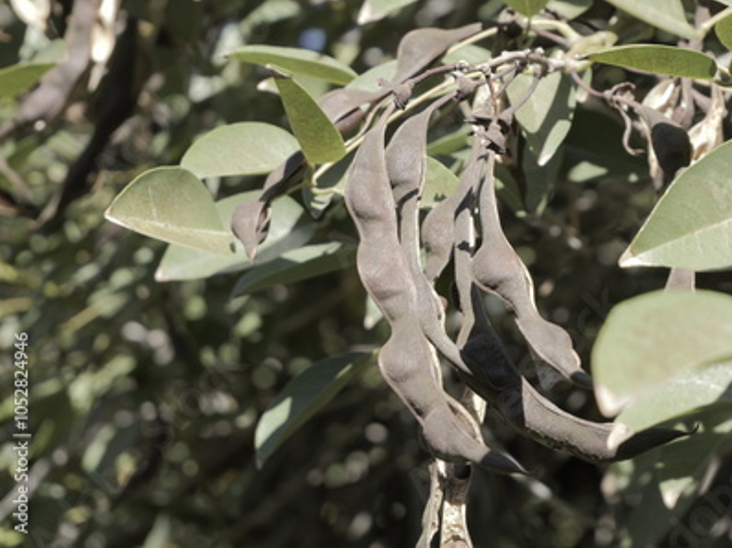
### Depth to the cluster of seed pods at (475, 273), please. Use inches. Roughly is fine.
26 in

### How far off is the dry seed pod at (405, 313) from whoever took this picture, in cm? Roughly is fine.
66 cm

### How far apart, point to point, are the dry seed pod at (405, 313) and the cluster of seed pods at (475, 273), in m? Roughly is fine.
0.03 m

